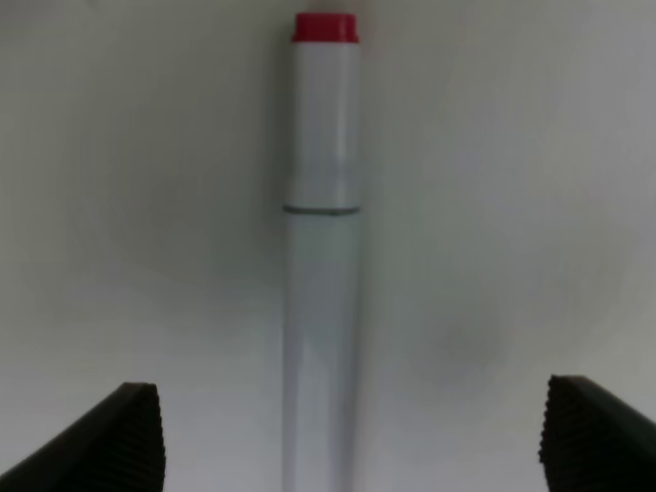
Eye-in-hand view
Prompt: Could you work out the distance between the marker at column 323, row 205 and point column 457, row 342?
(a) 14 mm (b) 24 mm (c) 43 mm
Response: (c) 43 mm

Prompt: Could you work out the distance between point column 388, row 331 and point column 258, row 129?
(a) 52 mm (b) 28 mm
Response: (a) 52 mm

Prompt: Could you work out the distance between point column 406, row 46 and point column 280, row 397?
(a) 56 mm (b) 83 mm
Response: (b) 83 mm

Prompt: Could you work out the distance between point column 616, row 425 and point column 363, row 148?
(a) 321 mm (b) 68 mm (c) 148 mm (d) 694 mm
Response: (b) 68 mm

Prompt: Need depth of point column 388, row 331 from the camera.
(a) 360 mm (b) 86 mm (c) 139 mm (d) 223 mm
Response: (c) 139 mm

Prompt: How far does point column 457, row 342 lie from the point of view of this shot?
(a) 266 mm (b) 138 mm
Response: (b) 138 mm

